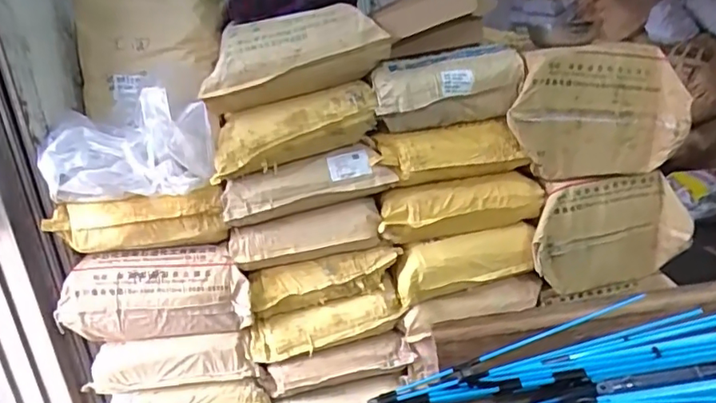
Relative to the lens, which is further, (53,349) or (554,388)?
(53,349)

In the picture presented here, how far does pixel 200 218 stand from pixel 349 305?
1.456ft

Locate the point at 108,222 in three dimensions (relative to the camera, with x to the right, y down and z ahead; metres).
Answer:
(-0.594, 0.050, 1.261)

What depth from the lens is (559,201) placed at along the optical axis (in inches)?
52.13

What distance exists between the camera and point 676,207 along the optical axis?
52.63 inches

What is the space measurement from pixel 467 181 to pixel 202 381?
85.0 centimetres

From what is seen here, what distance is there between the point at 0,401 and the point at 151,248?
0.541 meters

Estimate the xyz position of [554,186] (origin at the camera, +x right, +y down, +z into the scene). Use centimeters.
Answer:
(49.2, -3.7, 132.4)

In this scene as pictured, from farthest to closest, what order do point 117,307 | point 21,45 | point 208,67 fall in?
point 208,67 > point 117,307 > point 21,45

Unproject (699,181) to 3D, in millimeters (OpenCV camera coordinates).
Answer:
(1466, -87, 2276)

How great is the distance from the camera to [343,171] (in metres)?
1.272

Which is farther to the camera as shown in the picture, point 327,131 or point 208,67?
point 208,67

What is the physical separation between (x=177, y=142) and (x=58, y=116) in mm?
329

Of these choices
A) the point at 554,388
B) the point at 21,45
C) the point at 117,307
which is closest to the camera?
the point at 554,388

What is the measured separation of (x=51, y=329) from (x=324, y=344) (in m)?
0.674

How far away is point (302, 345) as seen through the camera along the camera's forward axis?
1.390 metres

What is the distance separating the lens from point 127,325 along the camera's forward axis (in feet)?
4.324

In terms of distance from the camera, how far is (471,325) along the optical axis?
40.1 centimetres

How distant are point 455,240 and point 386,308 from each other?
25.2 centimetres

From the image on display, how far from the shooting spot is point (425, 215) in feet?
4.327

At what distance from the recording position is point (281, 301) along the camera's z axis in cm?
136.8

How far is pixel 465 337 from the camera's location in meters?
0.397

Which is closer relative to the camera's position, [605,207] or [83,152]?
[83,152]
